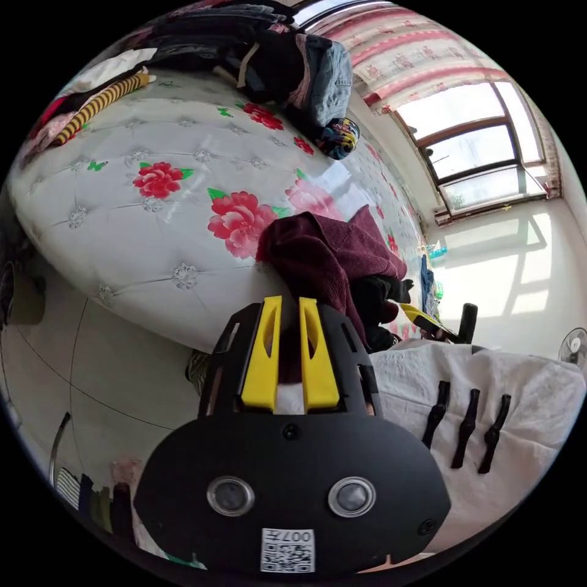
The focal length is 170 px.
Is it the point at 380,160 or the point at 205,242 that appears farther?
the point at 380,160

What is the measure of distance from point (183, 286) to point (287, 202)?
0.923 ft

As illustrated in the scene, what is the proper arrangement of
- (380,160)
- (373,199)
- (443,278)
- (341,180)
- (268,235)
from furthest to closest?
(443,278) → (380,160) → (373,199) → (341,180) → (268,235)

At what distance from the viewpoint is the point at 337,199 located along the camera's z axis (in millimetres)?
495

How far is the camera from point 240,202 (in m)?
0.281

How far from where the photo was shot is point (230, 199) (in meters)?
0.270

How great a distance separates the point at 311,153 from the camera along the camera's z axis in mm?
468

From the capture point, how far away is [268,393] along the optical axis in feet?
0.207

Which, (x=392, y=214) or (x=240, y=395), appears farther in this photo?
(x=392, y=214)

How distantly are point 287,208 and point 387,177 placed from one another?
154.8cm

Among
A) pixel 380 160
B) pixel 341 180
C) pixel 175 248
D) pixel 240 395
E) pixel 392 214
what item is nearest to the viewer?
pixel 240 395

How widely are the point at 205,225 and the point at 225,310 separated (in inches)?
5.45

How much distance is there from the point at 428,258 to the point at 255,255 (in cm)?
199.3

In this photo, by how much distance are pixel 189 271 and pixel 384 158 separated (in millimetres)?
2260

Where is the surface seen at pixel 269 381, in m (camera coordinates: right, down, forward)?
(-0.011, 0.035, 0.068)

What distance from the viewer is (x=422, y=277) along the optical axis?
121.2 cm

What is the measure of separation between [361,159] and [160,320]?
49.40 inches

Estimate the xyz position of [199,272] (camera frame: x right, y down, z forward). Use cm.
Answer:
(-13.8, -3.7, 22.4)

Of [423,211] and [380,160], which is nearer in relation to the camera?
[380,160]

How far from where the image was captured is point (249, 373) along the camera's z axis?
70 mm

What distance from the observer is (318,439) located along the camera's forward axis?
44 mm

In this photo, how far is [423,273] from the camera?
4.059 ft

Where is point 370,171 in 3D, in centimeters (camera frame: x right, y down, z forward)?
(49.5, -82.5, 87.9)
